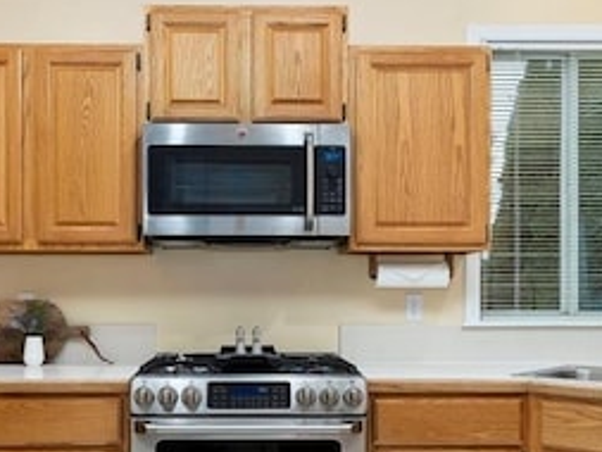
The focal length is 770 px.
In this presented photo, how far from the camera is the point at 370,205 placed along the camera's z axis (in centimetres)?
288

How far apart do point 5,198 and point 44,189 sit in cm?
14

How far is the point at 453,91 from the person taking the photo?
2929 millimetres

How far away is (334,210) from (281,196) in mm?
194

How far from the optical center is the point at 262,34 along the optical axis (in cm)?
286

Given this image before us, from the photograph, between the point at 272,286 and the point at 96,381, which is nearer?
the point at 96,381

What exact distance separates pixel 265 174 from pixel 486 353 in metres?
1.24

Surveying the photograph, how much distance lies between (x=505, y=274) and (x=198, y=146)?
144 centimetres

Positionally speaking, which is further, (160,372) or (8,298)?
(8,298)

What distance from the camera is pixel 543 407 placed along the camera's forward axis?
251 centimetres

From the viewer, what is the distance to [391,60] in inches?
115

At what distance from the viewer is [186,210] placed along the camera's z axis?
8.98 feet

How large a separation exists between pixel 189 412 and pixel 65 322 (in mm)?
932

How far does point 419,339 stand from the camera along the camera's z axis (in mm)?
3204

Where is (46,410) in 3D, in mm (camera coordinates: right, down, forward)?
(-845, 611, 2441)

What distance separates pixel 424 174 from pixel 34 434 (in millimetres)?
1664

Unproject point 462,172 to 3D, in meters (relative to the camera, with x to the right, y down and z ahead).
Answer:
(0.59, -0.19, 2.91)

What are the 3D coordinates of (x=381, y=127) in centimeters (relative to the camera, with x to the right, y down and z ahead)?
(29, -36, 290)

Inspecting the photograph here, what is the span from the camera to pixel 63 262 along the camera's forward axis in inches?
123

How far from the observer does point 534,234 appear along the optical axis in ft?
11.0

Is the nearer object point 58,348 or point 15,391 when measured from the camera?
point 15,391
